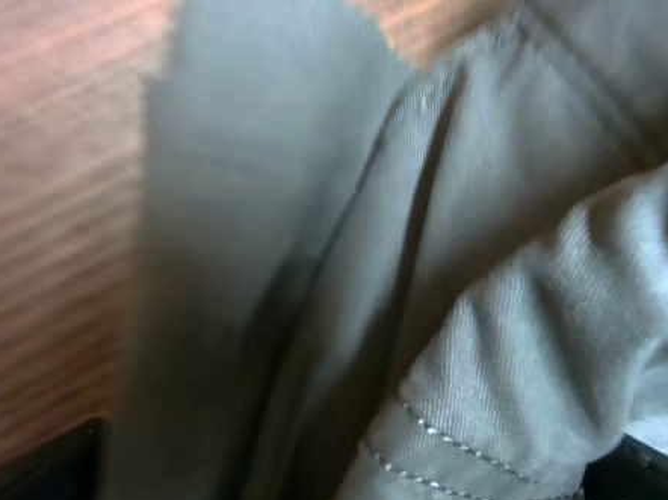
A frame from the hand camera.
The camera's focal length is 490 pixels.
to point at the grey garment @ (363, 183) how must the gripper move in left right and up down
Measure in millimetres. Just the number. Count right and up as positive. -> +2, +39
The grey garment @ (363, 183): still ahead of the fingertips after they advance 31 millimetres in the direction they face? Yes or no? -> Yes.
